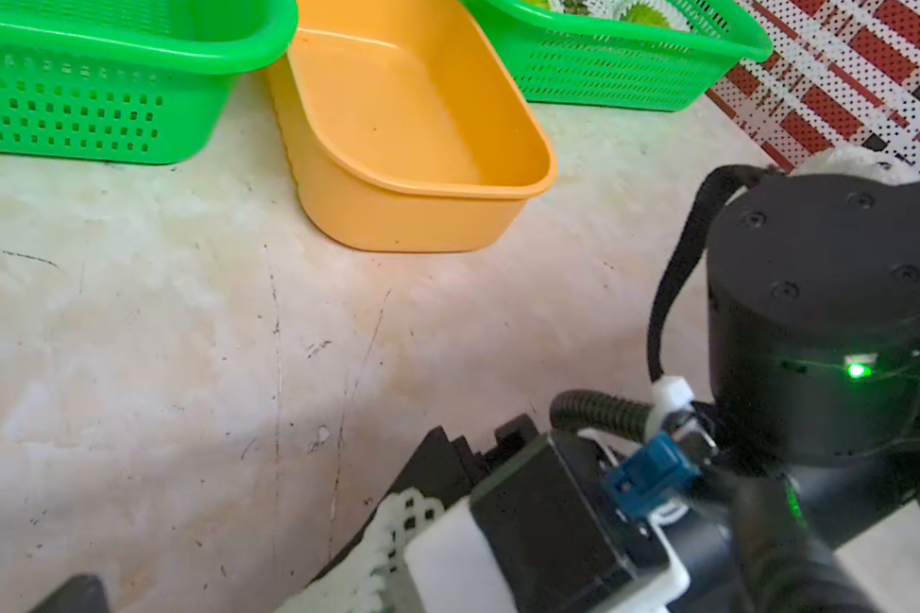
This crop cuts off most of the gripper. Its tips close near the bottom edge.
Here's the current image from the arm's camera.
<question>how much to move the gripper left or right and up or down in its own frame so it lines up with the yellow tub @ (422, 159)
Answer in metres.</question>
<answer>right 0.005 meters, down 0.064 meters</answer>
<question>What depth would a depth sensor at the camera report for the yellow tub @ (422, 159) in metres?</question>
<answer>0.455 meters</answer>
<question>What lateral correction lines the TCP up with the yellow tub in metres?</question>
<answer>right 0.005 meters</answer>
